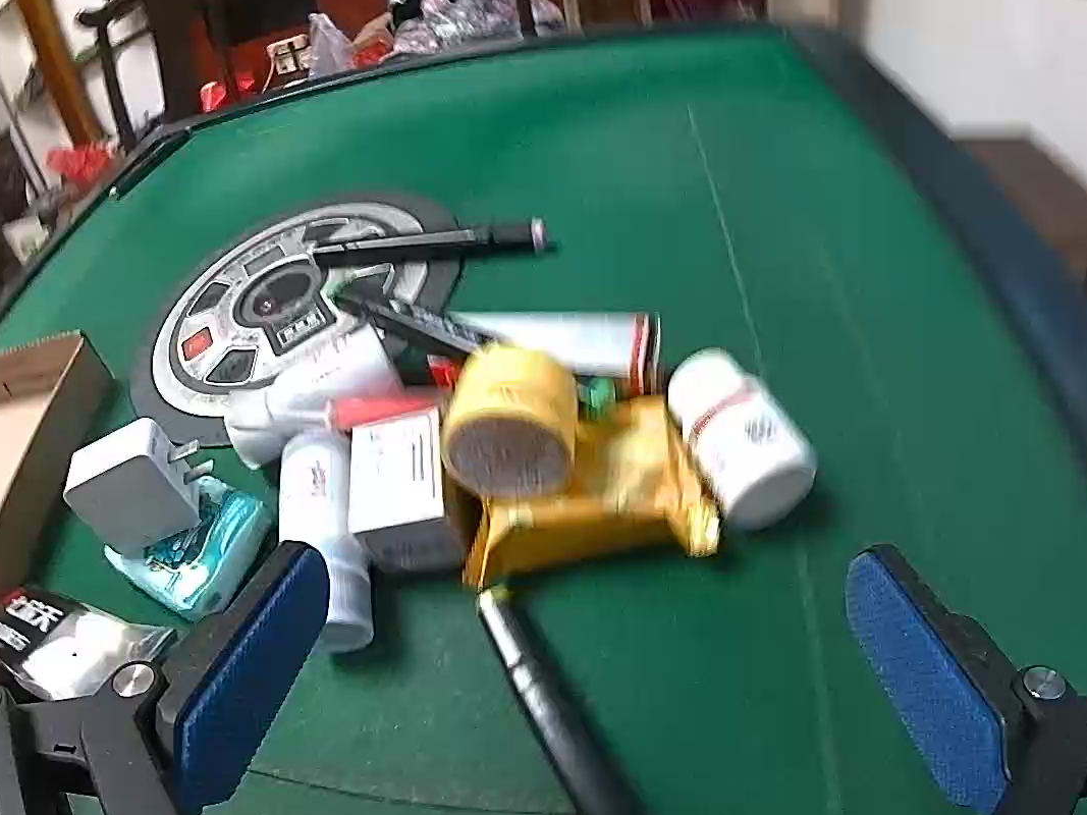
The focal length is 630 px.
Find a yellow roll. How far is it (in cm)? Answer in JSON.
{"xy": [508, 427], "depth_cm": 17.3}
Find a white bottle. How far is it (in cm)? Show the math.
Pixel: (752, 454)
Edge pixels: (695, 459), (783, 411)
Apparent size = sqrt((783 - 695)^2 + (459 - 411)^2) = 100 px
Actual size: about 3.3 cm
Depth = focal length * actual size / apparent size = 630 * 3.3 / 100 = 20.8 cm
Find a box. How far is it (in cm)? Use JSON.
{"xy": [413, 519], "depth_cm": 18.6}
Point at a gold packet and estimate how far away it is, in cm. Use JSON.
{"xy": [634, 487], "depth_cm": 19.4}
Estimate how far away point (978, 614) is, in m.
0.167
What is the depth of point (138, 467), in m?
0.188
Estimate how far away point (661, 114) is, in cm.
44.8
